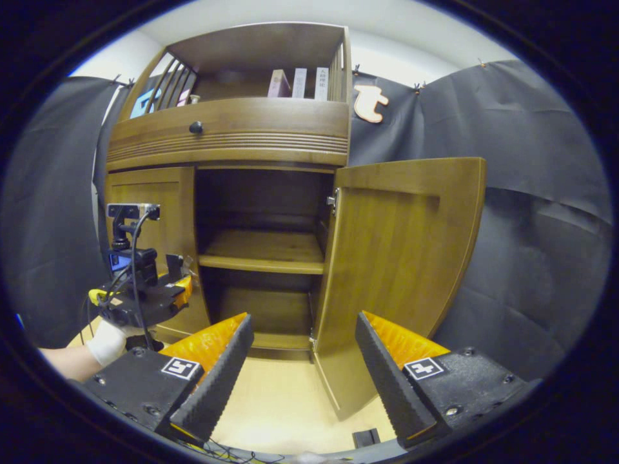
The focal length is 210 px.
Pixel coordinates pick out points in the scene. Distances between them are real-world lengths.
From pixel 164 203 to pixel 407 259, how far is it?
1.203 ft

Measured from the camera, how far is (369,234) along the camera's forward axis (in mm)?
217

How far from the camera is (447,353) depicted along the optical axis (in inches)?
2.61

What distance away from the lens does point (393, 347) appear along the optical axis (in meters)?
0.091

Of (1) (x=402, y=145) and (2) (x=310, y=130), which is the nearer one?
(2) (x=310, y=130)

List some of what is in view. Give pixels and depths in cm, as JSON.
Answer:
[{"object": "bare wooden shelf", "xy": [264, 252], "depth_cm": 41.4}, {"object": "shoe cabinet", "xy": [231, 138], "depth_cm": 27.5}]

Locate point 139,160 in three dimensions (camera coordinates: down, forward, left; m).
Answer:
(-0.157, 0.264, 0.316)

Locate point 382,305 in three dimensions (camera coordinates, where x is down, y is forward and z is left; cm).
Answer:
(8.3, 18.5, -7.3)

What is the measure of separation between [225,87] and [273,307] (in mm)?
838

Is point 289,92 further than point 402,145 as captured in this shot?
No

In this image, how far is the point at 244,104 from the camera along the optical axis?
261 mm

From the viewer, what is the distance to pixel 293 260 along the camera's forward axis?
39.2cm

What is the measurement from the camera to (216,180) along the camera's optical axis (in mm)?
551

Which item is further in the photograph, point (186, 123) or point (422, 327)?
point (186, 123)

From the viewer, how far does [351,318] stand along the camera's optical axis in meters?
0.248

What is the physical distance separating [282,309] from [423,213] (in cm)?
56.0

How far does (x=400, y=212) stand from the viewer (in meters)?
0.165

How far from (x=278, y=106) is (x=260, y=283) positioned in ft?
1.989
